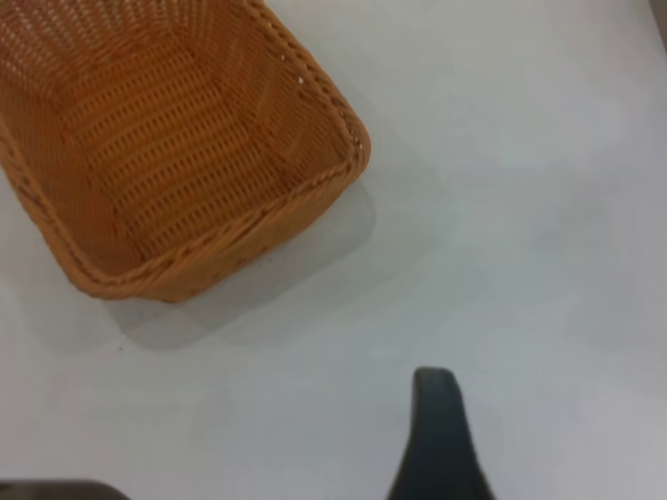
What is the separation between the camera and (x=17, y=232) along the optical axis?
0.46 m

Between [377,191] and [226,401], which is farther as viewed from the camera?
[377,191]

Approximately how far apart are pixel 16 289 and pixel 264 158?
0.651 feet

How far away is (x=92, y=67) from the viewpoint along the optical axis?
50.3 centimetres

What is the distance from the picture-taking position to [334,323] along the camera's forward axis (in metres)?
0.43

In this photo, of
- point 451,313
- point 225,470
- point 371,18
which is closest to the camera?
point 225,470

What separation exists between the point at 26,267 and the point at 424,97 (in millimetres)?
330

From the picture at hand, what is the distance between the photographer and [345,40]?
1.803 feet

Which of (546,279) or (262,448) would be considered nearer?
(262,448)

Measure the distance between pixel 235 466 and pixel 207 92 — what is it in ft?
0.95

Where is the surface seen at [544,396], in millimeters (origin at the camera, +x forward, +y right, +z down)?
(410, 139, 91)

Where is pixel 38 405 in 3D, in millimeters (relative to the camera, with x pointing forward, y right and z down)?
(410, -186, 97)

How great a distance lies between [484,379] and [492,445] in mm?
41

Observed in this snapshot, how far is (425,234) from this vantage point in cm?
46.3

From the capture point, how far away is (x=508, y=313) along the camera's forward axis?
43.5cm

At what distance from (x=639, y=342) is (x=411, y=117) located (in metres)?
0.24

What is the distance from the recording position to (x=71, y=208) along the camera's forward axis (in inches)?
15.16

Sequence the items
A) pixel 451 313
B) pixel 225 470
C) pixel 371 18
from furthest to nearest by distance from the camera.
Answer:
pixel 371 18
pixel 451 313
pixel 225 470

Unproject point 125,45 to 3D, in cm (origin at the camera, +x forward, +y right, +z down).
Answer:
(50.8, -16.1, -16.7)

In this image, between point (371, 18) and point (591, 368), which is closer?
point (591, 368)

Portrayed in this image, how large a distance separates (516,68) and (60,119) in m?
0.37

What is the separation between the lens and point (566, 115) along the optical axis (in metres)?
0.51

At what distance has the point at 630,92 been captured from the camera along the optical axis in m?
0.52
